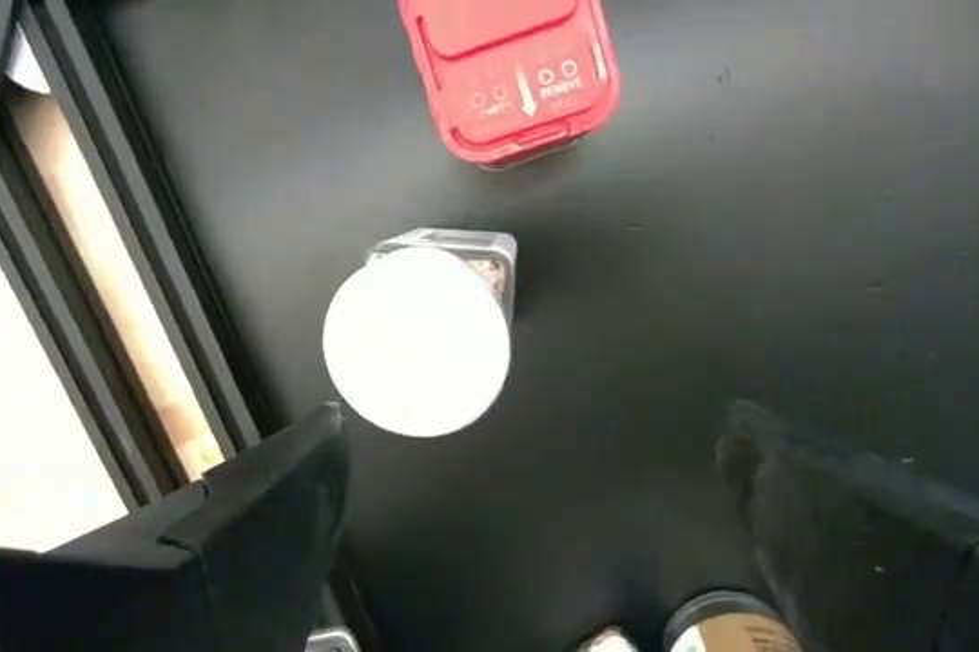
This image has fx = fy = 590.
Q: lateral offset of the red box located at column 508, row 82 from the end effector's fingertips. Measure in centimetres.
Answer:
0.3 cm left
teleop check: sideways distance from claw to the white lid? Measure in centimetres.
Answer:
2.5 cm left
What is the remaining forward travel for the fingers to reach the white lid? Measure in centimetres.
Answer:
3.6 cm
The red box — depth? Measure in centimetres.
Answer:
16.1 cm
